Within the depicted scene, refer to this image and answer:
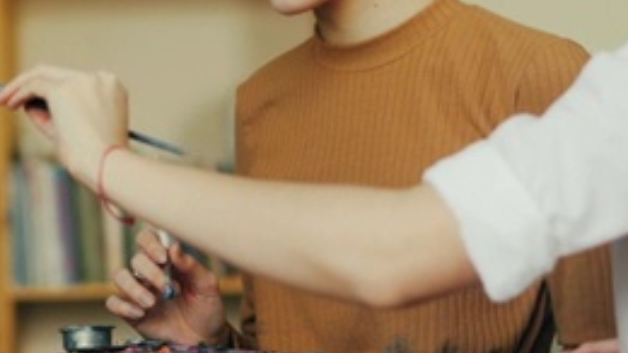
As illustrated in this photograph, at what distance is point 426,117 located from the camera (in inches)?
75.5

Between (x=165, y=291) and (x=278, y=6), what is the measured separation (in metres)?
0.33

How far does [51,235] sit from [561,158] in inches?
133

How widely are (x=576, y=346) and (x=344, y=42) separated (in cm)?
44

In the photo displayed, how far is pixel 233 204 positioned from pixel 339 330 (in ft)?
2.12

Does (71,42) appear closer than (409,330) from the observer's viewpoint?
No

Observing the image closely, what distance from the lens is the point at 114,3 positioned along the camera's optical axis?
476 centimetres

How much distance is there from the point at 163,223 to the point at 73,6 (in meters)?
3.50

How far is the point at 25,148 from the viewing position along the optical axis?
4581 mm

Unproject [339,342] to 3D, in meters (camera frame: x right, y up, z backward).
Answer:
(0.03, -0.17, -1.91)

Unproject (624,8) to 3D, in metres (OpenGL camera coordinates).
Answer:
(0.82, 0.44, -4.80)

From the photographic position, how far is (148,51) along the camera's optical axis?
475cm

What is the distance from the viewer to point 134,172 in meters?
1.36

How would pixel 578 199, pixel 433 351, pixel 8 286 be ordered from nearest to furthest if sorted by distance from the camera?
pixel 578 199 < pixel 433 351 < pixel 8 286

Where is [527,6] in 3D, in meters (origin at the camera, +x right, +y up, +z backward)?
(0.57, 0.45, -4.80)

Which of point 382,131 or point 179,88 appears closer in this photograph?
point 382,131

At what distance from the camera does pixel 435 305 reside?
1.85m

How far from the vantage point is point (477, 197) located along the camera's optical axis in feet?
3.84

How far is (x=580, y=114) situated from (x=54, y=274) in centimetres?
338

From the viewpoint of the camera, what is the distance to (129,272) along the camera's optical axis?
1.99 meters

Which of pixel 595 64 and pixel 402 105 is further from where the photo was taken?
pixel 402 105

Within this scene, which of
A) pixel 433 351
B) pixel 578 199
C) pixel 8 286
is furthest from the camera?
pixel 8 286

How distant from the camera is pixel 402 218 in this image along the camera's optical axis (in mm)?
1202
